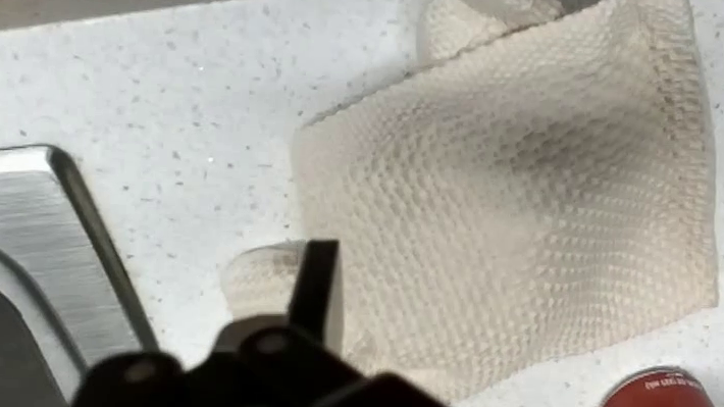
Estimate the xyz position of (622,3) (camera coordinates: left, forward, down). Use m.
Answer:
(-0.079, 0.221, -0.061)

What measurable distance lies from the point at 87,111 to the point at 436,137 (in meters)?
0.12

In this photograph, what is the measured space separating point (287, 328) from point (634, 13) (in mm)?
162

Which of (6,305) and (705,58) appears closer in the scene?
(705,58)

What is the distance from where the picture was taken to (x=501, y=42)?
0.759 ft

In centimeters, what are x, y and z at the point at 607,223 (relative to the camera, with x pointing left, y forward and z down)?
(-8.8, 26.3, 0.7)

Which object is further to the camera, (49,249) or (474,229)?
(49,249)

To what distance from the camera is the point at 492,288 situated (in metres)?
0.27

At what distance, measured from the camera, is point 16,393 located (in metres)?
0.45

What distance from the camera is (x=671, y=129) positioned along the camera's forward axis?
249 millimetres

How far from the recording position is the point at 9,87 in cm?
26.2

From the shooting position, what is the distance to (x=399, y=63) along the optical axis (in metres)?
0.27

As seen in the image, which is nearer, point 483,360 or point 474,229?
point 474,229

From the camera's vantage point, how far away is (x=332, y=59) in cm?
26.6

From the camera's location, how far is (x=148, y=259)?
30.9 cm

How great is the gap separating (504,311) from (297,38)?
0.408 ft

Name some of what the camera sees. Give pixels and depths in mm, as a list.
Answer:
- beige waffle-textured cloth (519, 209): 255 mm

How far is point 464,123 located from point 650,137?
0.07m
